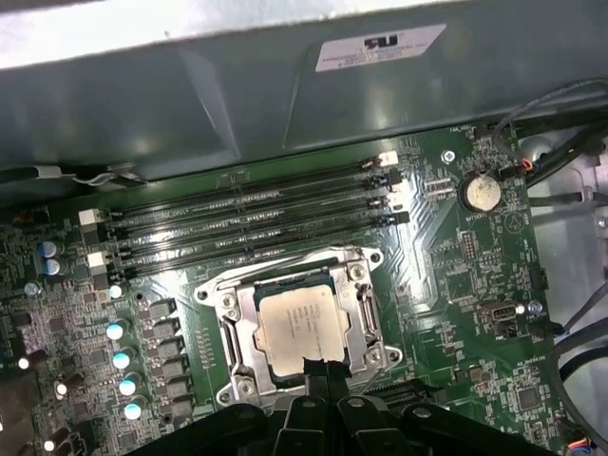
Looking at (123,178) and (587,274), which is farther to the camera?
(587,274)

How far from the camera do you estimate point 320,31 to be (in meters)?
0.080

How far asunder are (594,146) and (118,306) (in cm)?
29.8

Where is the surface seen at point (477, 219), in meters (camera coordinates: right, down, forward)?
(0.101, -0.008, 0.216)

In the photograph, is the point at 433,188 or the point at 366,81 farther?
the point at 433,188

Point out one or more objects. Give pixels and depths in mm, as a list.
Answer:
- socket [298,327]: 198 mm

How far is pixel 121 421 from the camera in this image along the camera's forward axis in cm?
19.7

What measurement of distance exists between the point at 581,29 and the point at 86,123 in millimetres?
149

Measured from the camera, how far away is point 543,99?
0.581 ft

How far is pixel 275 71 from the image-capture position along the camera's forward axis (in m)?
0.096

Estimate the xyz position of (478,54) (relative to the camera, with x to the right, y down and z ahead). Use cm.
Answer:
(5.3, -5.4, 11.3)

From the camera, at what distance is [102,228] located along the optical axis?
181mm

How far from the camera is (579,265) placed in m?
0.238

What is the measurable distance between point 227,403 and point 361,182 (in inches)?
5.47

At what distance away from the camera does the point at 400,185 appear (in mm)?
197

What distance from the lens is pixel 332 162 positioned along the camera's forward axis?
20.4cm

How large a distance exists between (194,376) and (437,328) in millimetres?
138

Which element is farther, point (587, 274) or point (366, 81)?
point (587, 274)
